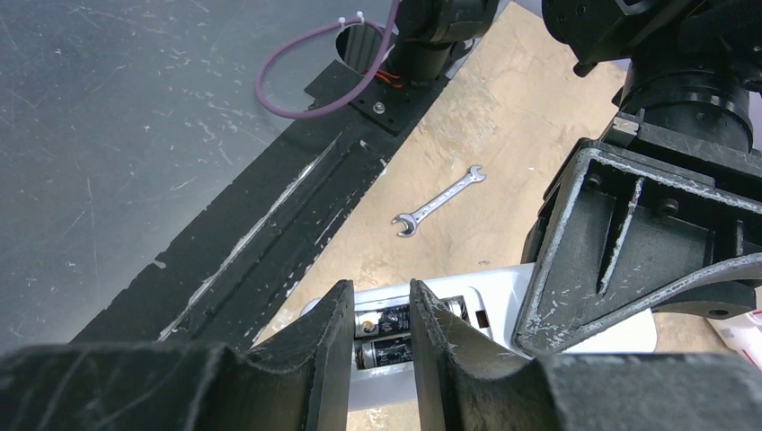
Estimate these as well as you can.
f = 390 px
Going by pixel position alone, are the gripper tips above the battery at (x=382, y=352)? yes
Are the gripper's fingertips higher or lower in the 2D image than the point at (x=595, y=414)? higher
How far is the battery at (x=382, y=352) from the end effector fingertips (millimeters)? approx 23 mm
